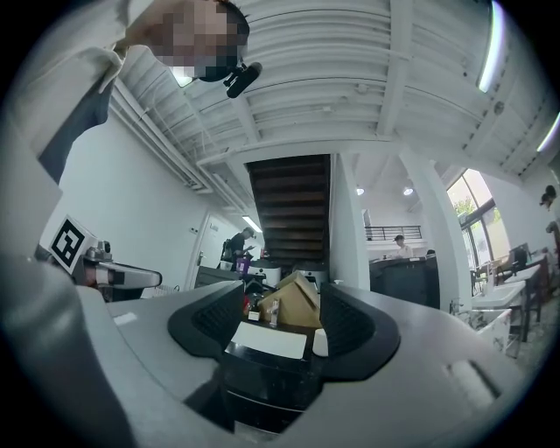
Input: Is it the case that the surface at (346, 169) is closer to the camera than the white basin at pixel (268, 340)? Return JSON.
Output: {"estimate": false}
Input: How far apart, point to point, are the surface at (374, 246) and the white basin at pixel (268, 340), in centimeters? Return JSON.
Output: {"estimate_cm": 663.1}
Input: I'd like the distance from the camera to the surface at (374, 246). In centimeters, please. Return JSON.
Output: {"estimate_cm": 539.3}
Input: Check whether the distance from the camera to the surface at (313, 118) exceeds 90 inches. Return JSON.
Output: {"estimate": false}
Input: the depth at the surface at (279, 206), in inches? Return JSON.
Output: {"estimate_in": 95.1}
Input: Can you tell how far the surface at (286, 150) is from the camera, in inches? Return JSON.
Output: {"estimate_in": 62.7}
